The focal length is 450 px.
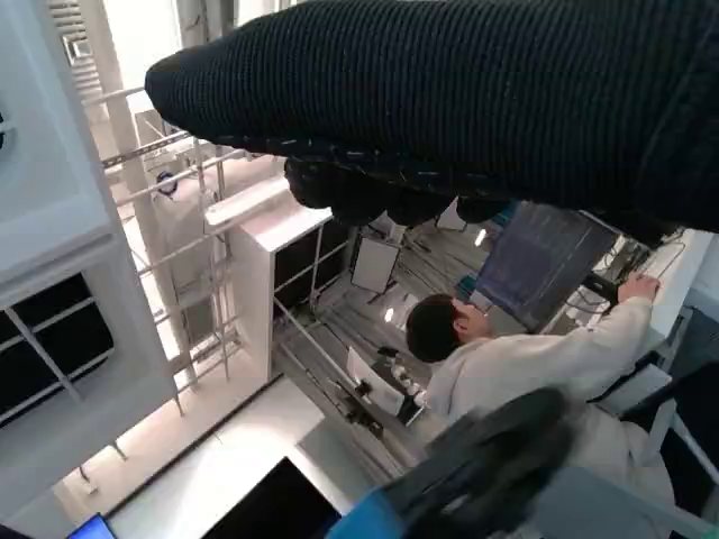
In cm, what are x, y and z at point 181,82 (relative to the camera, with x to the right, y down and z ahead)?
(-3.1, -3.2, 7.9)

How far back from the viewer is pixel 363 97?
0.208ft

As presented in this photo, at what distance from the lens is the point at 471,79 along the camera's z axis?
5.7 cm

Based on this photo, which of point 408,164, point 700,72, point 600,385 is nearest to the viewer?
point 700,72

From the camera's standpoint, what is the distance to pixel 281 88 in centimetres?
6.9

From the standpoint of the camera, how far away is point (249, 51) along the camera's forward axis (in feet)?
0.233

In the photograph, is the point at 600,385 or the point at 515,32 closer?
the point at 515,32

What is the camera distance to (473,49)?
56mm

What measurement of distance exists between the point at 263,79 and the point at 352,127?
0.055 feet

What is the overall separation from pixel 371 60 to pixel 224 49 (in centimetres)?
2.8

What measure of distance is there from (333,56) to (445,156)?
0.070 ft

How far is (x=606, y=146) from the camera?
5.2cm

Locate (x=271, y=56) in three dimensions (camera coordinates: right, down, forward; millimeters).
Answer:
(-13, -32, 69)

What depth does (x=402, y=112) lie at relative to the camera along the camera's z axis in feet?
0.203

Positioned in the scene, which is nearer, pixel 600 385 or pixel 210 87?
pixel 210 87

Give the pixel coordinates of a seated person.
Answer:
(528, 354)

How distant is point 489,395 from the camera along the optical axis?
0.909 metres
